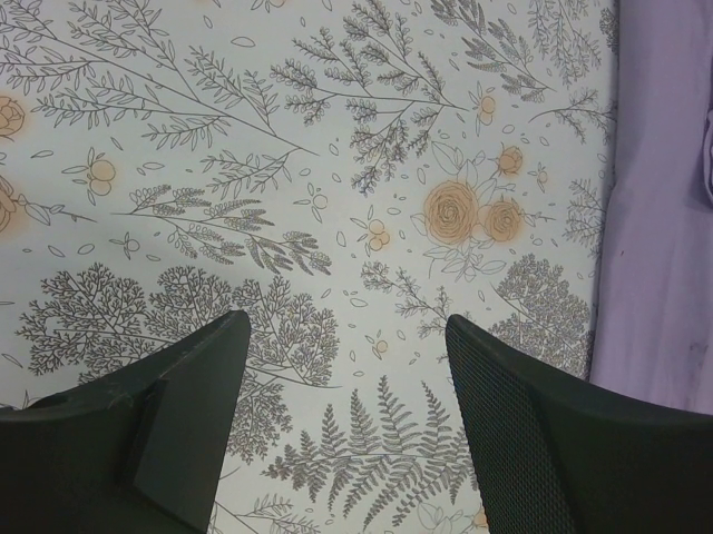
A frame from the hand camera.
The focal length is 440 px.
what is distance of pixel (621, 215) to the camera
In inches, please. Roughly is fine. 13in
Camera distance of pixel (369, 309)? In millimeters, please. 258mm
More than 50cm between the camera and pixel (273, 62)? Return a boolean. False
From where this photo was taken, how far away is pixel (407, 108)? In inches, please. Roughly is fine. 10in
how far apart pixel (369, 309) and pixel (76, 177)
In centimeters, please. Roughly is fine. 16cm
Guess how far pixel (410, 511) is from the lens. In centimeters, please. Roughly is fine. 29cm
